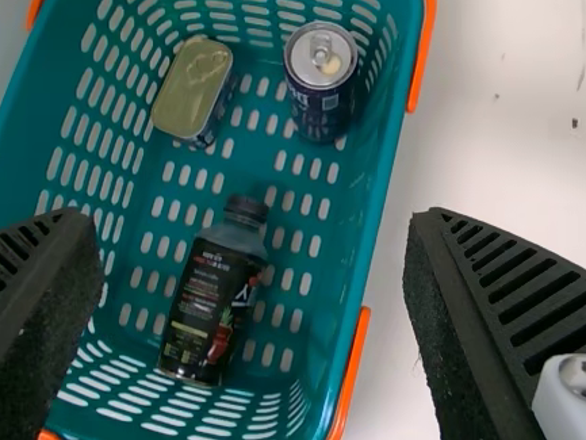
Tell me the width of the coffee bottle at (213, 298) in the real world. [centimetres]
6.2 cm

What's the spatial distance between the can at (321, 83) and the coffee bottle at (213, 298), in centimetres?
19.9 cm

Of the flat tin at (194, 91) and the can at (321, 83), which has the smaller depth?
The can

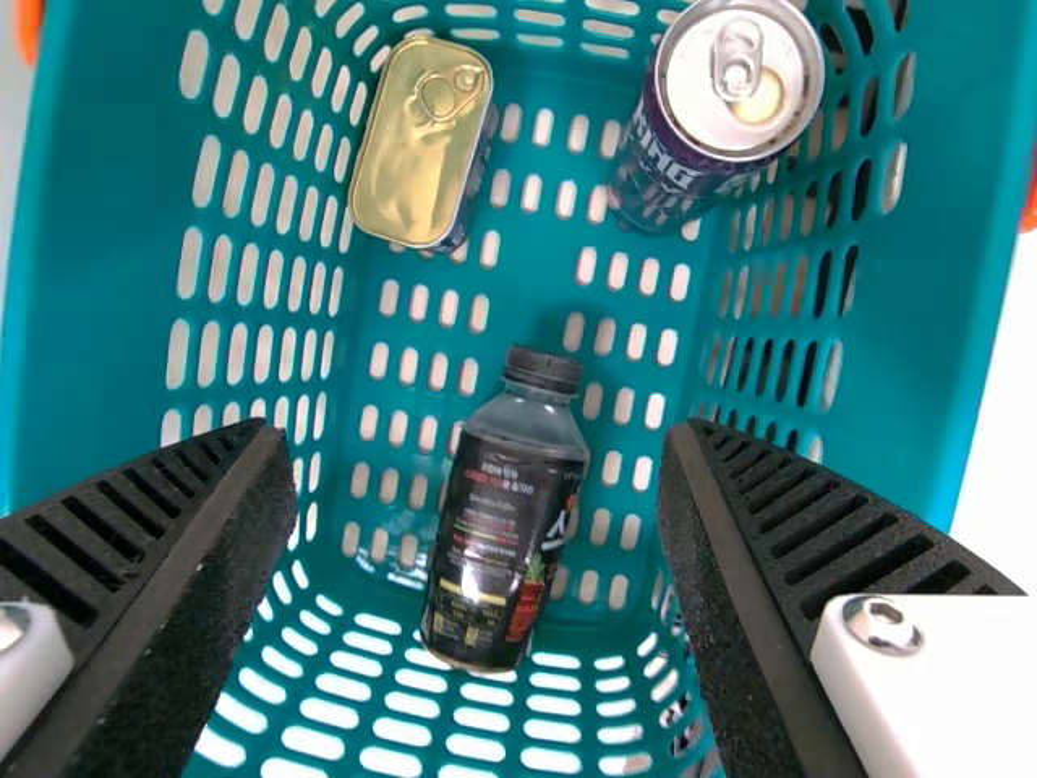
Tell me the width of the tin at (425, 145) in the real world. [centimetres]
5.7 cm

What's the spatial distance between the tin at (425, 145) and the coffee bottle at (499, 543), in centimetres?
19.8 cm

